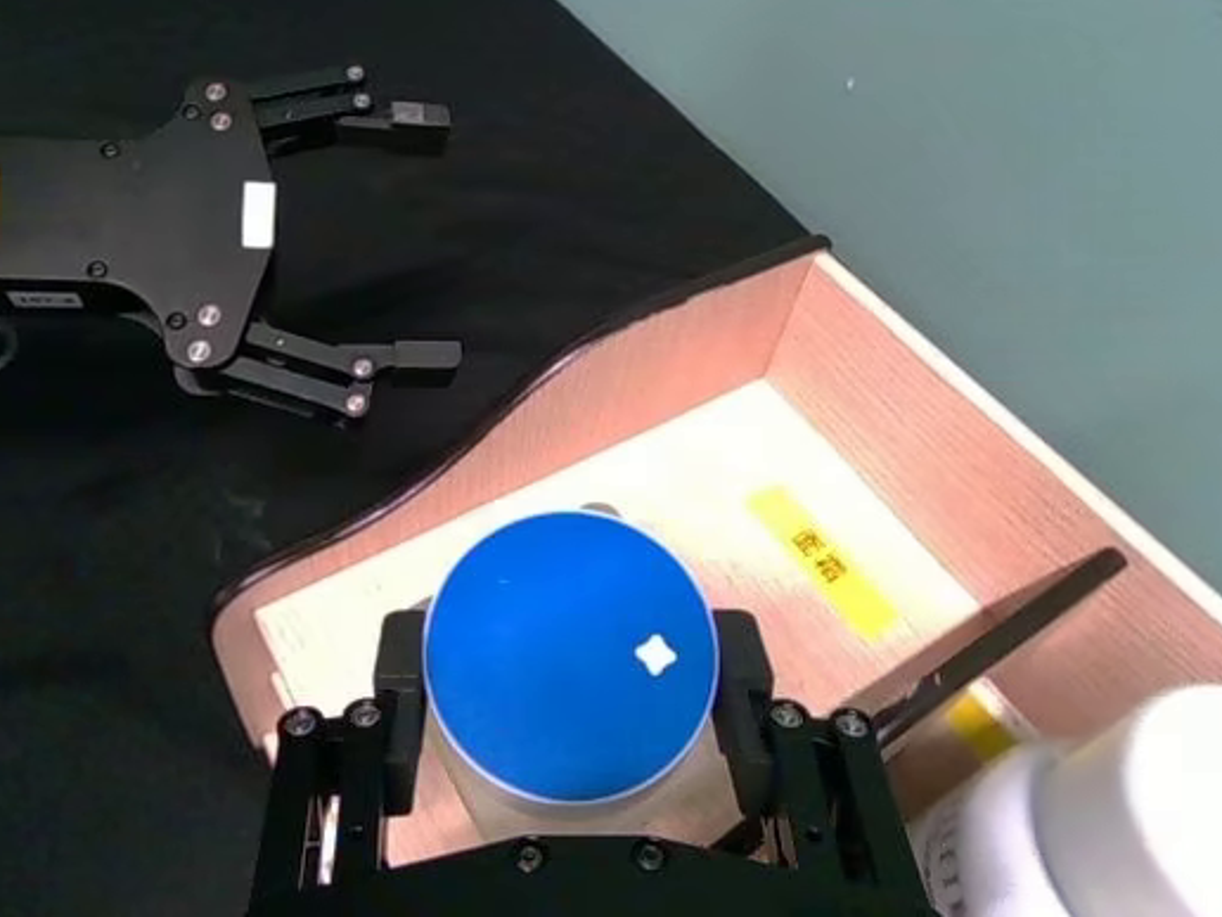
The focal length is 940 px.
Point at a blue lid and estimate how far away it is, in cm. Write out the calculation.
Pixel: (562, 619)
Edge pixels: (570, 512), (570, 802)
Apparent size = 802 - 512 = 290 px
Physical size ~ 4.4 cm
Depth = focal length * physical size / apparent size = 940 * 4.4 / 290 = 14.3 cm
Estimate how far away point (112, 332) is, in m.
0.40
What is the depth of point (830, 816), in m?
0.12
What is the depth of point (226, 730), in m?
0.29
